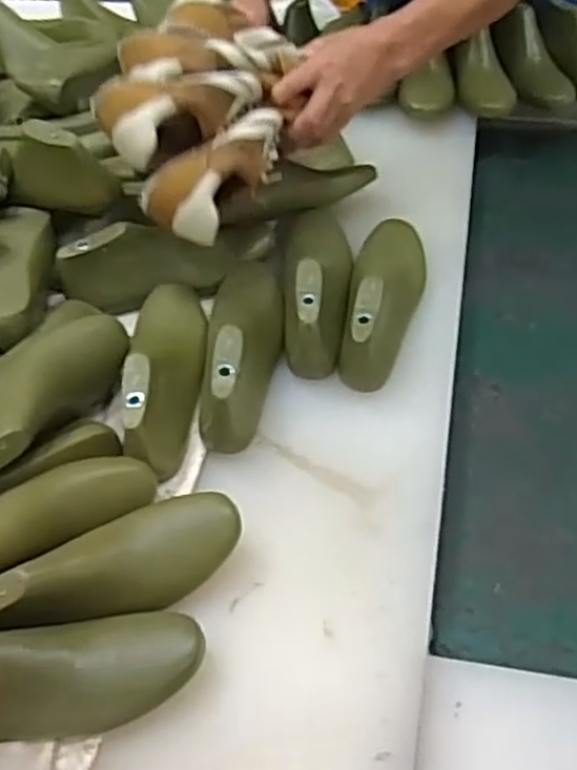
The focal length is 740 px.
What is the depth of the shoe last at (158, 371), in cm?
72.7
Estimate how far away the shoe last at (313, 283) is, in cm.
79.9
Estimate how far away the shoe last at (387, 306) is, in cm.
78.4
